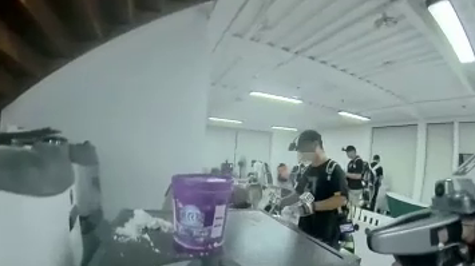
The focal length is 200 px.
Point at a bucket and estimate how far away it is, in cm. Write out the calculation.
Position in the image: (202, 195)
Edge pixels: (174, 213), (226, 213)
Size in the image = 226 - 174 = 52 px
Physical size ≈ 12.6 cm
Distance = focal length × physical size / size in the image = 200 × 12.6 / 52 = 48.5 cm
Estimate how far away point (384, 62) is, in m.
2.22
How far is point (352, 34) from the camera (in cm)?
184.0
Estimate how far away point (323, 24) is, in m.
1.83
